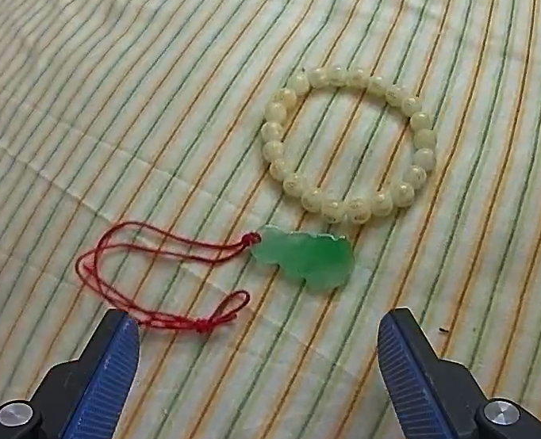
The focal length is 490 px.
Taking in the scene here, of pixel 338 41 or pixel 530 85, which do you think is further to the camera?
pixel 338 41

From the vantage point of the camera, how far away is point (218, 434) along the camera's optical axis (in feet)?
0.428

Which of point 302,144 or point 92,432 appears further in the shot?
point 302,144

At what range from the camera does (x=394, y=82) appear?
0.556ft

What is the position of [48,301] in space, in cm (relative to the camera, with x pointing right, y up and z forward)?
(-7.6, -2.9, 15.4)

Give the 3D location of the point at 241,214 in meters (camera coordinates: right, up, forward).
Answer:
(-0.009, 0.002, 0.156)

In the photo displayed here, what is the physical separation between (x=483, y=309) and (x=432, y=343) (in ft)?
0.061

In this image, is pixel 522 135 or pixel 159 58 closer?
pixel 522 135

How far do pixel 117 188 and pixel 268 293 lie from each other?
0.067 m

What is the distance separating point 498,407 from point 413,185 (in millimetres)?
85

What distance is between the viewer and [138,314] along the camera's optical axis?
0.147 metres

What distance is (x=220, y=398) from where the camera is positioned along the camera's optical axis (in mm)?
134

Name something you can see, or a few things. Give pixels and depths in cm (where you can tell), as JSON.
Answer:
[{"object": "cream bead bracelet", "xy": [347, 153]}, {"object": "red cord", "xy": [204, 326]}, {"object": "green pendant", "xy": [305, 257], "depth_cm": 14.6}]

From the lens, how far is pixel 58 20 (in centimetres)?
21.4

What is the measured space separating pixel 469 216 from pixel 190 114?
10.4 centimetres

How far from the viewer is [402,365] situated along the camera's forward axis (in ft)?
0.321

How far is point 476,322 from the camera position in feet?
0.431

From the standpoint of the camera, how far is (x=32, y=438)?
6.9 centimetres
